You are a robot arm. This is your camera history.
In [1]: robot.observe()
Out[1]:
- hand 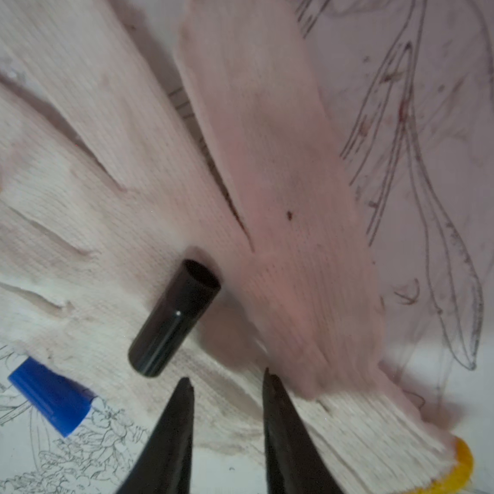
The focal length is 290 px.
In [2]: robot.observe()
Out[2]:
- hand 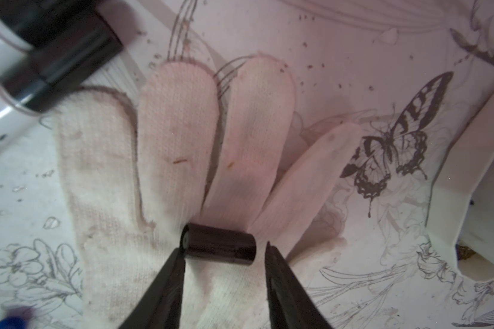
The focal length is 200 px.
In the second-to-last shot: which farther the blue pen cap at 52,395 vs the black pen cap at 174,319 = the blue pen cap
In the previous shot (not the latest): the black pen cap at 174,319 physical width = 0.013 m
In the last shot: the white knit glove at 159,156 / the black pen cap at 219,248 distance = 0.045 m
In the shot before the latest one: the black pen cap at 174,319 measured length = 0.039 m
